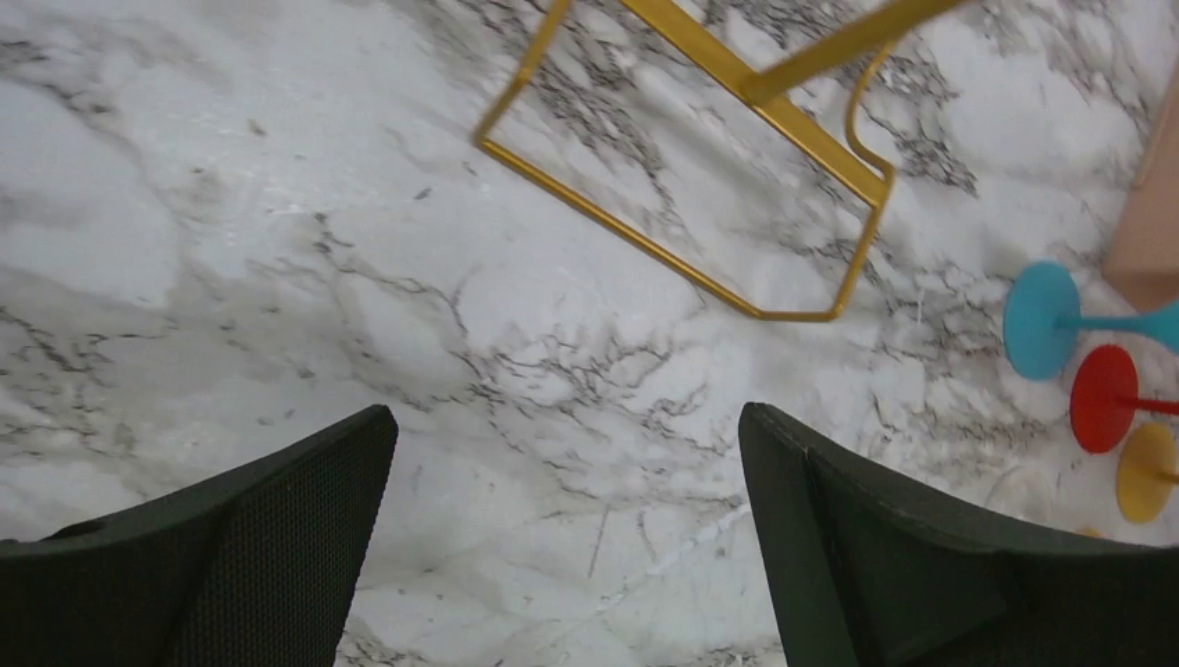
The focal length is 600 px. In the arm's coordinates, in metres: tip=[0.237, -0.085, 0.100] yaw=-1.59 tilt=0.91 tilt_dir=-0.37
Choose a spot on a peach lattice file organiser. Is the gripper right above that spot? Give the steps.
Peach lattice file organiser: at (1140, 270)
Going straight down, the gripper lands at: (478, 381)
Error right in the picture ≈ 0.414 m
Error up in the picture ≈ 0.056 m
Picture right, in the arm's axes = (cos(yaw), sin(yaw)) = (cos(-1.59), sin(-1.59)) = (-0.019, -1.000)
Picture up, in the arm's axes = (-sin(yaw), cos(yaw)) = (1.000, -0.019)
Move = error right × picture right + error up × picture up = 0.414 × (-0.019, -1.000) + 0.056 × (1.000, -0.019) = (0.048, -0.415) m
New position = tip + move = (0.237, -0.085) + (0.048, -0.415) = (0.285, -0.500) m
Distance to move = √(0.048² + (-0.415)²) = 0.418 m
Lined up (within 0.02 m)? 0.418 ≥ 0.02, so no
